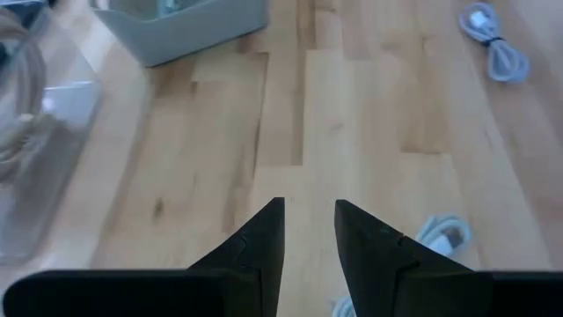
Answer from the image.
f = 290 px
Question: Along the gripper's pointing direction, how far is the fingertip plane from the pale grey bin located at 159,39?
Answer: 0.251 meters

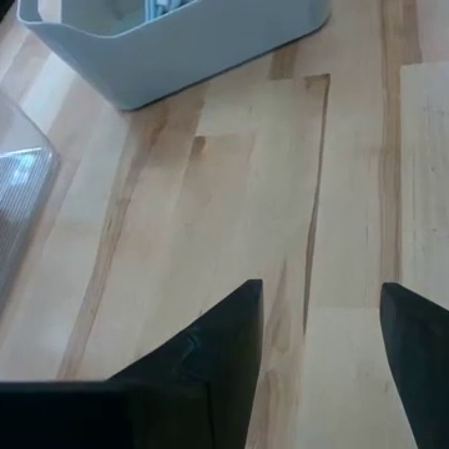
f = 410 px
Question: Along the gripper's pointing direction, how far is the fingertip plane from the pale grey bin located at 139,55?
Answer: 0.181 meters

